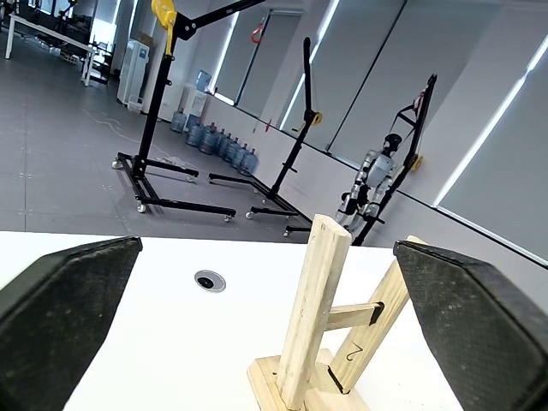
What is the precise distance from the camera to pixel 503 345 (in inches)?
2.07

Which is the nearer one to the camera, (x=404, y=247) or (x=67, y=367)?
(x=67, y=367)

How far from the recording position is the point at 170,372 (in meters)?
0.291

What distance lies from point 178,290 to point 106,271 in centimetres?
35.6

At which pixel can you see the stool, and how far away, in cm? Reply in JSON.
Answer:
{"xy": [314, 317], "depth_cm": 22.3}

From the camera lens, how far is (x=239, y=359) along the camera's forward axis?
343 mm

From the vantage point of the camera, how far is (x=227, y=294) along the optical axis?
0.448 meters

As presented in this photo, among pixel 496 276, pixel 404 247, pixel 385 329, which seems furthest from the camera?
pixel 385 329

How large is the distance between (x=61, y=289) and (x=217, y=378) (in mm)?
299

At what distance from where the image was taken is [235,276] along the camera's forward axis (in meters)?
0.505

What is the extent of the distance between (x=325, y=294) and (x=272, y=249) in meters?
0.456

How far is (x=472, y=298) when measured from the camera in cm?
6.1

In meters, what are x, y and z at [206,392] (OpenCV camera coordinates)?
(-0.073, 0.185, 0.287)

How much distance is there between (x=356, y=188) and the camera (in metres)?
2.128

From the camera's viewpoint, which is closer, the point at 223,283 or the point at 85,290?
the point at 85,290

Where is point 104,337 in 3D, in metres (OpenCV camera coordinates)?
(-0.050, 0.034, 0.077)

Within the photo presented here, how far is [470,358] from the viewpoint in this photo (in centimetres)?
6.1

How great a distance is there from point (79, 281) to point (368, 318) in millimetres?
276
